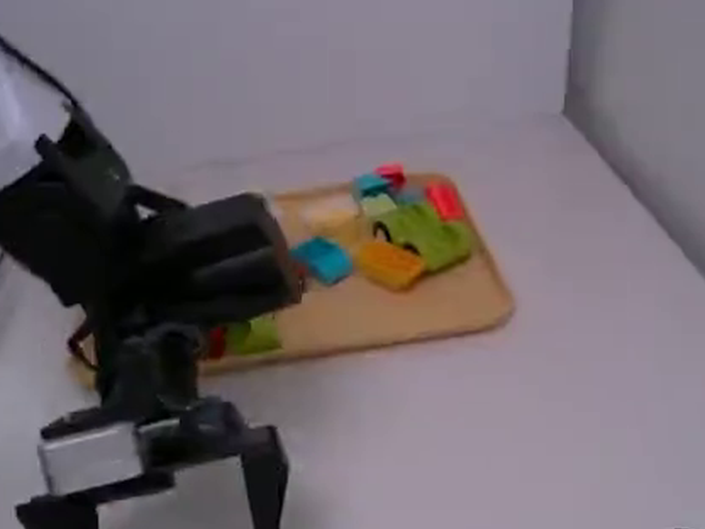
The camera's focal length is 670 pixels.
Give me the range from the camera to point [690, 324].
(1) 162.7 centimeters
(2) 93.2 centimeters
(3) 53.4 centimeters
(3) 53.4 centimeters
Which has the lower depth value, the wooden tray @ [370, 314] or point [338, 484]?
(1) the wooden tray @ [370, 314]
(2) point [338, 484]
(2) point [338, 484]
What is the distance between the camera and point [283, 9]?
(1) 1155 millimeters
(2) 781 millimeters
(2) 781 millimeters
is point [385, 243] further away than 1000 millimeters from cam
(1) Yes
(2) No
(2) No
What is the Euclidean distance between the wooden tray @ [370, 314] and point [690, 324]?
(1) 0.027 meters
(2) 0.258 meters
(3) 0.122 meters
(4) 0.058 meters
(2) 0.258 meters
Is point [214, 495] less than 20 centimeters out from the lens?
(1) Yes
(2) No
(2) No
